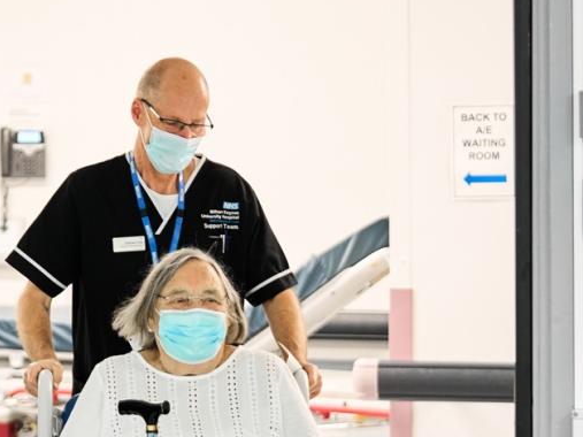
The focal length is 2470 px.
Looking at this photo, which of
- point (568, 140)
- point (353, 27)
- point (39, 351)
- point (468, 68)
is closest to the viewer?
point (568, 140)

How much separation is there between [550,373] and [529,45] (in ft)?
2.27

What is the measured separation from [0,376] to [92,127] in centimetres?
179

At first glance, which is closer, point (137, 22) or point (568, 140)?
point (568, 140)

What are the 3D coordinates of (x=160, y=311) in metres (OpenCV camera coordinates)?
(-0.32, 0.23, 6.06)

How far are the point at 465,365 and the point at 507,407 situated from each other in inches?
18.1

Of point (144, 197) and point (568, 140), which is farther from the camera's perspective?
point (144, 197)

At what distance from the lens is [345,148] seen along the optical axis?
11658mm

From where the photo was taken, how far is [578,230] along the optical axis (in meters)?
5.14

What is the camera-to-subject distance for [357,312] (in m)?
11.7

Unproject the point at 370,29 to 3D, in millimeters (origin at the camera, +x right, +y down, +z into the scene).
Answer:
(371, -885, 11572)

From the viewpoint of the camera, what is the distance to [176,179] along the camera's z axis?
699cm

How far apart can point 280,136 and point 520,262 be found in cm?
659

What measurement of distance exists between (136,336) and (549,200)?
144cm

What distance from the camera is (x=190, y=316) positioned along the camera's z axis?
19.5 ft

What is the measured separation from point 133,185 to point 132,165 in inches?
2.8

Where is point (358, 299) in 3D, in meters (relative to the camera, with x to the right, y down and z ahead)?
(0.32, 0.39, 11.78)

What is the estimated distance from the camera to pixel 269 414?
6.06 meters

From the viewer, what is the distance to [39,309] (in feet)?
22.8

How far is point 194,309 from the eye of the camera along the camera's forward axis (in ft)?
19.7

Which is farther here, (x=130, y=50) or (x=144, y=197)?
(x=130, y=50)

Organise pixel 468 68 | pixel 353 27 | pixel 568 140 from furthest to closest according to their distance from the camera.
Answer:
pixel 353 27 → pixel 468 68 → pixel 568 140

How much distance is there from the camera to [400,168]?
949 centimetres
